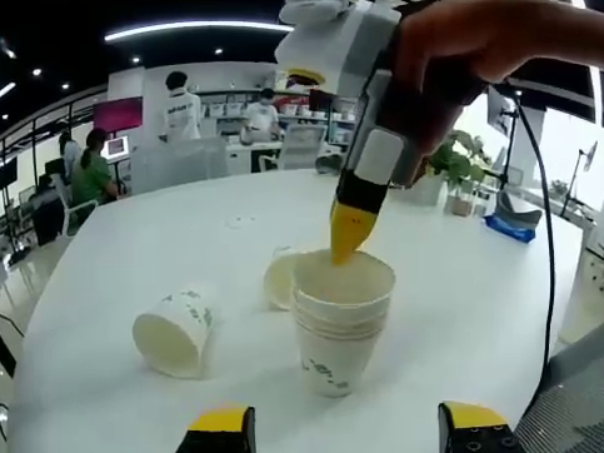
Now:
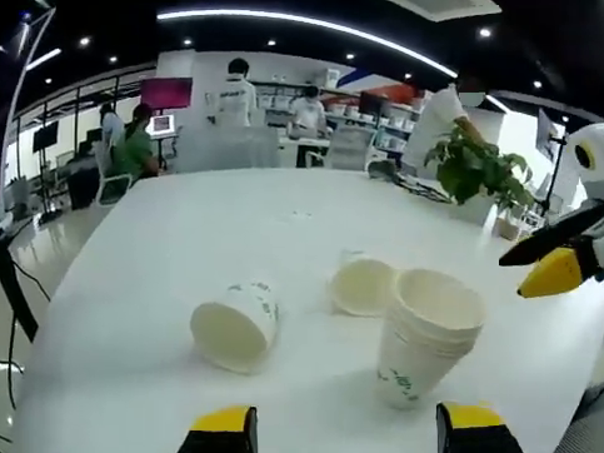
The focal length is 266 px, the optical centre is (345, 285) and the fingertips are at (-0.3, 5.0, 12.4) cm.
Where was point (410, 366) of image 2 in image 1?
[321, 353]
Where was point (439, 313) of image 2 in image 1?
[337, 295]
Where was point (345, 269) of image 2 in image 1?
[271, 266]
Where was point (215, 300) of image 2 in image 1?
[148, 312]
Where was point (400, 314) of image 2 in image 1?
[297, 303]
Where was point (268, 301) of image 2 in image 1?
[196, 306]
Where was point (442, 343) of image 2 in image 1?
[341, 326]
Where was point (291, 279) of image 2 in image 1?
[232, 283]
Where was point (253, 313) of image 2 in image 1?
[182, 320]
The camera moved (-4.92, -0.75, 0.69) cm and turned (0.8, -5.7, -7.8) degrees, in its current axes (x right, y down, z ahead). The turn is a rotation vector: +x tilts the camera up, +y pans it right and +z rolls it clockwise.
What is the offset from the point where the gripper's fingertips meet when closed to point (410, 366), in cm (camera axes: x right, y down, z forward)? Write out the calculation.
Same point in image 1: (321, 353)
Lens distortion: small
Without the rotation = (321, 353) rotated by (-0.8, 5.7, 7.8) degrees = (338, 354)
Parallax in x = 338 - 410 = -72 px
Pixels from centre = 338 - 345 = -7 px
Depth = (focal length * move right - pixels from centre * move ahead) / parallax = (266 * (-4.92) - (-7) * 0.69) / (-72) = (-1308.72 - (-4.83)) / (-72) = -1303.89 / (-72) = 18.1 cm
Right of the camera: about 4.7 cm
Down from the camera: about 5.8 cm
Offset = (right, down, depth) - fingertips = (4.7, 5.8, 18.1) - (-0.3, 5.0, 12.4) = (5.0, 0.8, 5.7) cm
Would closing now pinch that exact spot? no
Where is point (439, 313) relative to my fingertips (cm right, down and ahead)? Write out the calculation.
Same point in image 1: (337, 295)
Lens distortion: too large to triangulate
Depth: about 20.5 cm
Right of the camera: about 7.6 cm
Down from the camera: about 2.3 cm
Offset = (right, down, depth) - fingertips = (7.6, 2.3, 20.5) - (-0.3, 5.0, 12.4) = (7.9, -2.7, 8.1) cm
Would closing now pinch that exact spot? no
